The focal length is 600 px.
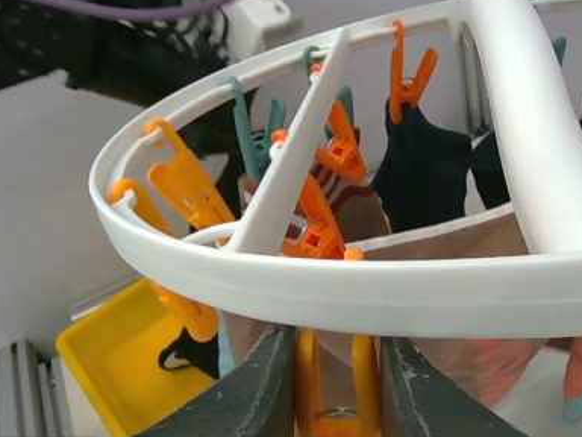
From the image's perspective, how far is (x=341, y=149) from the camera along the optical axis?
13.07 inches

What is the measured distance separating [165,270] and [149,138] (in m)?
0.12

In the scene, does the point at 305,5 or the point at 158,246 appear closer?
the point at 158,246

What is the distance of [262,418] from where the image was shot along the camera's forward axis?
86mm

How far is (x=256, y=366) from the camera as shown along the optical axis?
4.34 inches

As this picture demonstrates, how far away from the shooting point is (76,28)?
410mm

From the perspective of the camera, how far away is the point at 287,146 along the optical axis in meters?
0.20

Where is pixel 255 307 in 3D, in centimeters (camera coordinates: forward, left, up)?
(13.0, 0.8, -1.9)

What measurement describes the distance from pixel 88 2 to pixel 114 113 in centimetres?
33.5

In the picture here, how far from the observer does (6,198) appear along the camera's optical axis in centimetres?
73.2

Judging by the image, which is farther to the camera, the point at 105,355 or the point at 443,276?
the point at 105,355

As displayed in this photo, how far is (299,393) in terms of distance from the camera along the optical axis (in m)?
0.12

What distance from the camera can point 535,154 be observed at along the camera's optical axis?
5.60 inches

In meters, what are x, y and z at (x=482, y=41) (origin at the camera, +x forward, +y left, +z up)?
(0.202, -0.066, 0.061)

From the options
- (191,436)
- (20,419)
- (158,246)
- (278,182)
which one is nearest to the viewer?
(191,436)

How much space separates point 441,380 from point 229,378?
0.04 meters

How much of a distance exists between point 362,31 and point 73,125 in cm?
45.7
